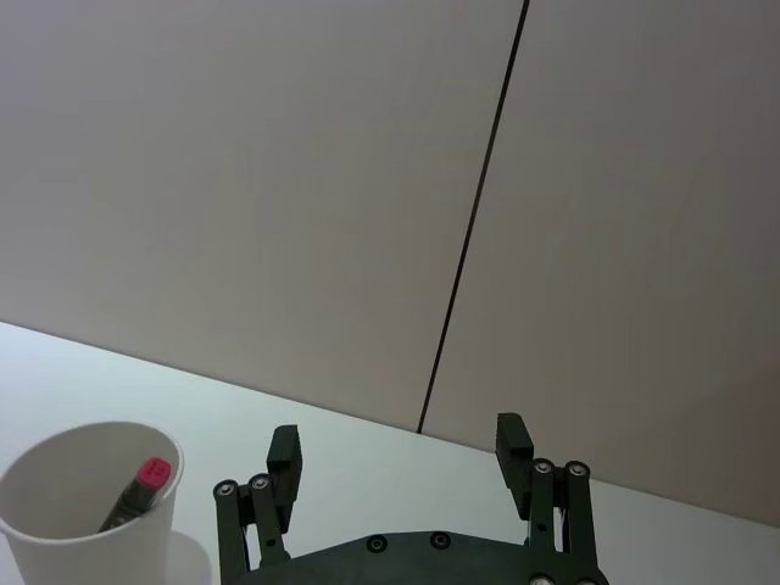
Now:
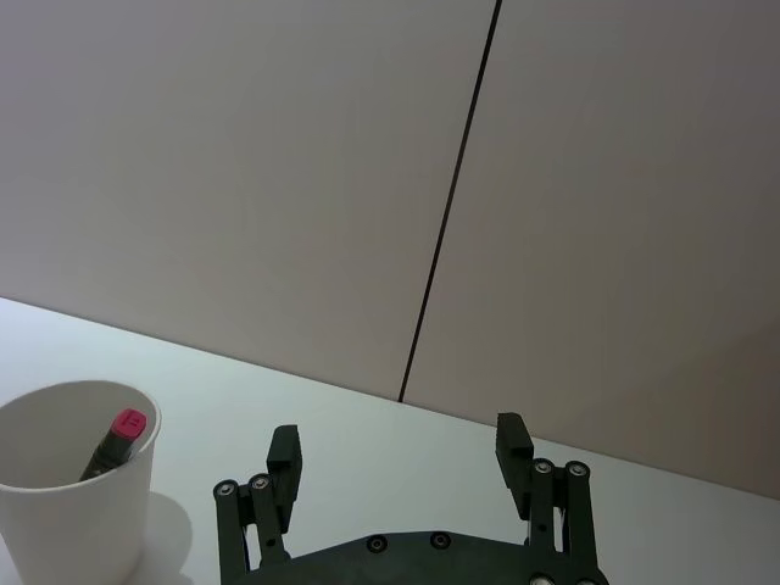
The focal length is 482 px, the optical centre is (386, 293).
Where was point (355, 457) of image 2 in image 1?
[375, 492]
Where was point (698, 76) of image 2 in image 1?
[720, 106]
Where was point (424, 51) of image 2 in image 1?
[442, 85]
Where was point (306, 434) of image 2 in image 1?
[325, 467]
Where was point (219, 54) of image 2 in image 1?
[239, 90]
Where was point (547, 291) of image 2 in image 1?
[568, 321]
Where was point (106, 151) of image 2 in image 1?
[127, 185]
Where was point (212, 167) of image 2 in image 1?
[231, 200]
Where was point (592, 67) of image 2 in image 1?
[612, 98]
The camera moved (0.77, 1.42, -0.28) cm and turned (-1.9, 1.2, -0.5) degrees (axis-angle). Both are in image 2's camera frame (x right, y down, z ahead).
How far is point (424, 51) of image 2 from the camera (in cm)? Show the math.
Match in image 1: (442, 85)
Lens distortion: small
With the camera's turn undone = (442, 85) rotated by (1.9, -1.2, 0.5) degrees = (434, 67)
Shift in y = 67 - 51 = 16 px
Pixels from centre = 67 - 293 = -226 px
Depth = (focal length * move down - pixels from centre * move ahead) / shift = (482 * 1.42 - (-226) * (-0.28)) / 16 = (684.44 - 63.28) / 16 = 621.16 / 16 = 38.8 cm
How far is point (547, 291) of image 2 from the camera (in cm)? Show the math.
Match in image 1: (568, 321)
Lens distortion: small
With the camera's turn undone = (568, 321) rotated by (1.9, -1.2, 0.5) degrees = (556, 306)
Shift in y = 306 - 291 = 15 px
Pixels from centre = 306 - 293 = 13 px
Depth = (focal length * move down - pixels from centre * move ahead) / shift = (482 * 1.42 - 13 * (-0.28)) / 15 = (684.44 - (-3.64)) / 15 = 688.08 / 15 = 45.9 cm
